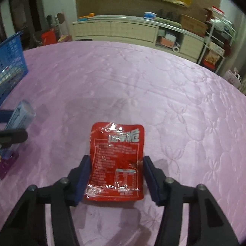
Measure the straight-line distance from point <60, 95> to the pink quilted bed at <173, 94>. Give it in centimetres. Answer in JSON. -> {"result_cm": 19.7}
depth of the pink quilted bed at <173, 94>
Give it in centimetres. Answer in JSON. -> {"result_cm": 19.0}
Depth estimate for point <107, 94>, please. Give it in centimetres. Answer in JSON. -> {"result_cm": 18.0}
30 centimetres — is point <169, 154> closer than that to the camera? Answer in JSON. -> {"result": true}
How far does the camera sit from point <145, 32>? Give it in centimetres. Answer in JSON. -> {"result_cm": 102.0}
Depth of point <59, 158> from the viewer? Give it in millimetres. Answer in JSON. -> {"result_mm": 122}
